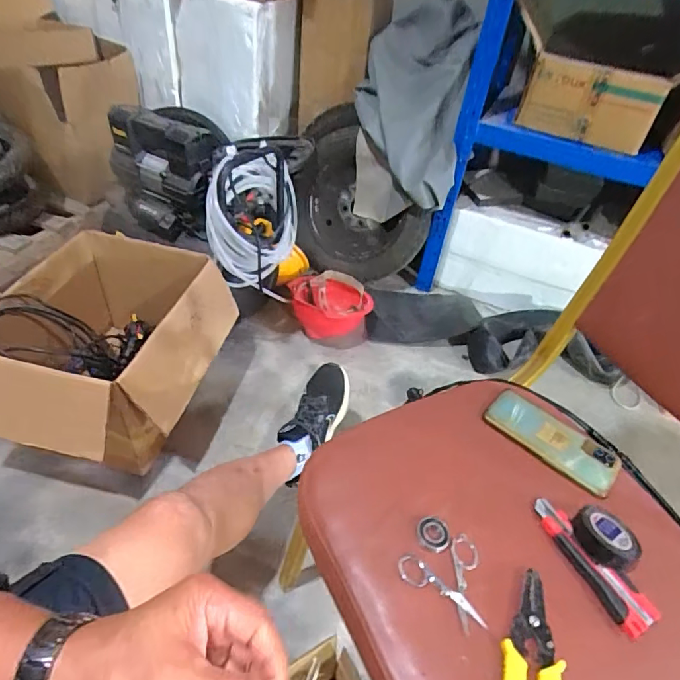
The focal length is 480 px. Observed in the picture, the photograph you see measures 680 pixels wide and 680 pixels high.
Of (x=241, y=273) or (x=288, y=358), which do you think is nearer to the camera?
(x=241, y=273)

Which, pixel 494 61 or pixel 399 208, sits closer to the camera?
pixel 494 61

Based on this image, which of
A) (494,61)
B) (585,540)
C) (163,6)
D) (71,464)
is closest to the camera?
(585,540)

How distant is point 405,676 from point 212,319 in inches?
30.03

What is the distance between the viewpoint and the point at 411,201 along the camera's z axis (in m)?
1.381

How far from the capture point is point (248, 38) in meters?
1.264

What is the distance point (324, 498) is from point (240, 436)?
0.617m

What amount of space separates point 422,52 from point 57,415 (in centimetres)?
129.1

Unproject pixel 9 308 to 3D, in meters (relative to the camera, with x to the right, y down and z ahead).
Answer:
(-0.610, -0.058, 0.885)

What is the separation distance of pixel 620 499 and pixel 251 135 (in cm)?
137.7

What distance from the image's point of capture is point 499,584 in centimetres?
46.5

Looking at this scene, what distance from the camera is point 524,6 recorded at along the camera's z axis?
3.686 ft

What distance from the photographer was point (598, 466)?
0.577m

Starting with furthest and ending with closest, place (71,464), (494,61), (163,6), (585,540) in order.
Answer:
(163,6) → (494,61) → (71,464) → (585,540)

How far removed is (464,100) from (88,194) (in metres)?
1.117

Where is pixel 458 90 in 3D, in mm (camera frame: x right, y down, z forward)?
(298, -628, 1210)

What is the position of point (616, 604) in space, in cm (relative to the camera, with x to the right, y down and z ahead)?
(26.3, 25.2, 45.7)

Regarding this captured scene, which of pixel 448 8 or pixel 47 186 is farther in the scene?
pixel 47 186

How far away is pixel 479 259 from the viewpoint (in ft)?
4.866

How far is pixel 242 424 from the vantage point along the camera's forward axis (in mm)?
1105

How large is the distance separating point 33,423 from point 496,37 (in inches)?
50.48

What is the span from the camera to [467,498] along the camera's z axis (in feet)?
1.746

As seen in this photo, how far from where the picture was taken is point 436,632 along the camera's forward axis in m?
0.429
